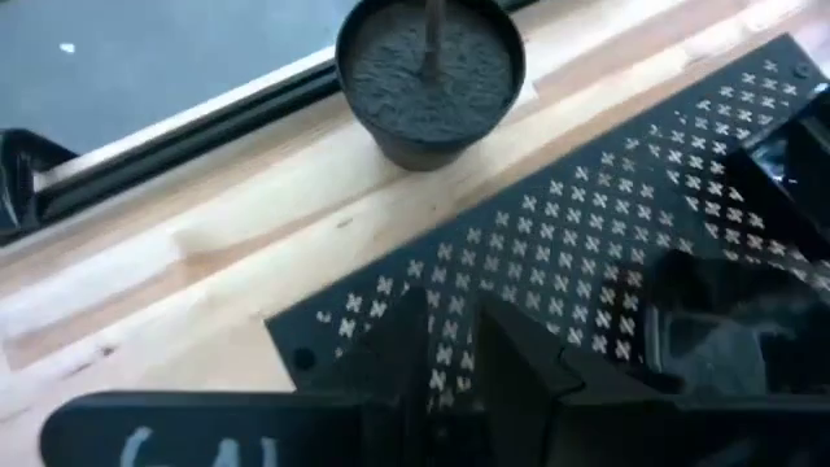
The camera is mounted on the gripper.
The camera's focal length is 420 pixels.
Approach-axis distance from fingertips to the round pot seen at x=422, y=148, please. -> about 172 millimetres
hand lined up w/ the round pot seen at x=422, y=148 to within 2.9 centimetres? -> yes
